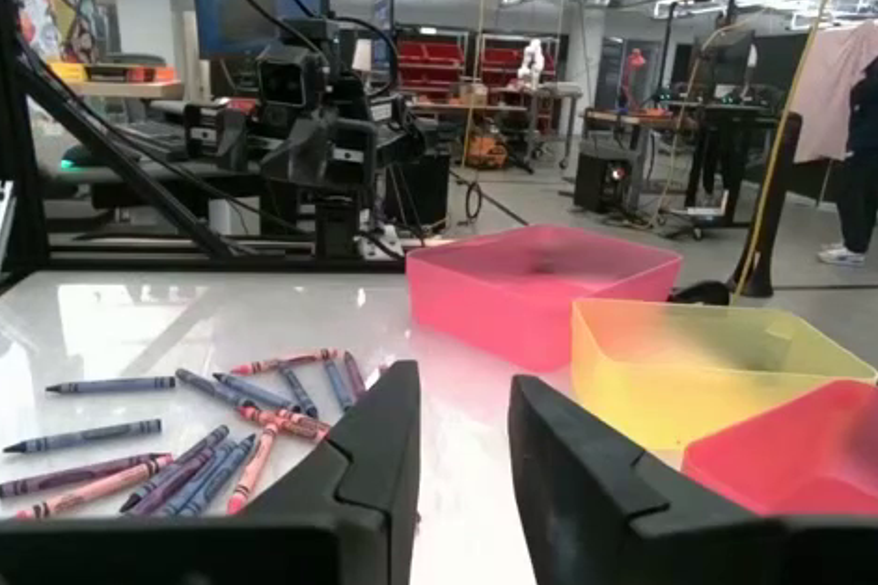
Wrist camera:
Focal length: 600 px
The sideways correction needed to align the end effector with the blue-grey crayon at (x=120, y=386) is 9 inches to the left.
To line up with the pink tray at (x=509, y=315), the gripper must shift right.
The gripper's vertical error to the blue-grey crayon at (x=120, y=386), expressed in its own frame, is 6 inches down.
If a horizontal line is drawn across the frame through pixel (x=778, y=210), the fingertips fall below it.
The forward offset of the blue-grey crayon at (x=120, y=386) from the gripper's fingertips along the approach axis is 12 inches.
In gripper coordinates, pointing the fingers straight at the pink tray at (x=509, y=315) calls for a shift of 3 inches to the right and 6 inches down.
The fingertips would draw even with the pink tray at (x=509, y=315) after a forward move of 16 inches.
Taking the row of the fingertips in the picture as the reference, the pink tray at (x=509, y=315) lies above it.
